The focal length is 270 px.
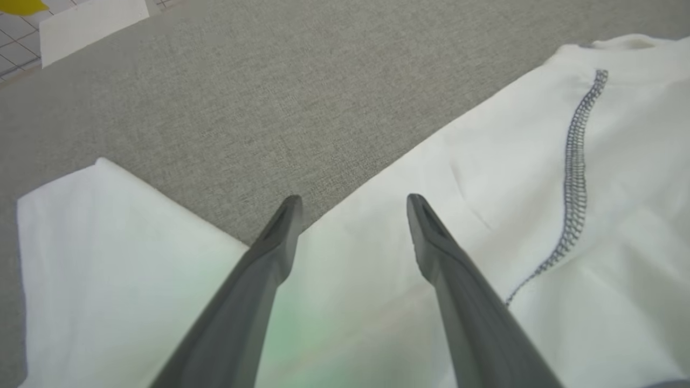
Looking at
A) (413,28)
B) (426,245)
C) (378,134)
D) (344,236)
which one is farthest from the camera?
(413,28)

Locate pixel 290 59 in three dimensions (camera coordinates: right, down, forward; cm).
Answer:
(-3.7, -8.5, 17.8)

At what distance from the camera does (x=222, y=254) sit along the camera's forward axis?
130mm

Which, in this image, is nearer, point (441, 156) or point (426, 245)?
point (426, 245)

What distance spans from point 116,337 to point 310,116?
152 mm

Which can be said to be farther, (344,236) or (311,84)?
(311,84)

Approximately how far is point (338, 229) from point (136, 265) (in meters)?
0.104

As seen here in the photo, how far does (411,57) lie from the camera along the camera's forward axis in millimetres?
176

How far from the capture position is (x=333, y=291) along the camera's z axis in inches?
5.04

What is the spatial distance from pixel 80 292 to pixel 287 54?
180 mm

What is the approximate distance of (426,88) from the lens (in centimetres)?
16.8

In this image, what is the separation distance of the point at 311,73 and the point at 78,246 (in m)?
0.166

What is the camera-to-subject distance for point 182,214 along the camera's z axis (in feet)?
0.459

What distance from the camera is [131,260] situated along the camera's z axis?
0.430 ft

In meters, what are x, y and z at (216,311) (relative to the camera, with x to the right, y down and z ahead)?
(-0.030, 0.030, 0.062)

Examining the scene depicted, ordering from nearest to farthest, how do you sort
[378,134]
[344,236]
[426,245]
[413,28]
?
[426,245] < [344,236] < [378,134] < [413,28]

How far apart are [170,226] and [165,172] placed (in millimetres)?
38

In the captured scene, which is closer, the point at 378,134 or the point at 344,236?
the point at 344,236

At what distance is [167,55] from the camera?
18.2cm

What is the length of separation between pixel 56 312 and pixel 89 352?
2.7 centimetres

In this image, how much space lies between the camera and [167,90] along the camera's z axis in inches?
6.80

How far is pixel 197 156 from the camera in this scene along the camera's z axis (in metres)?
0.157

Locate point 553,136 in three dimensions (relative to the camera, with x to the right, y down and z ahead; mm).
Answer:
(125, -29, 153)
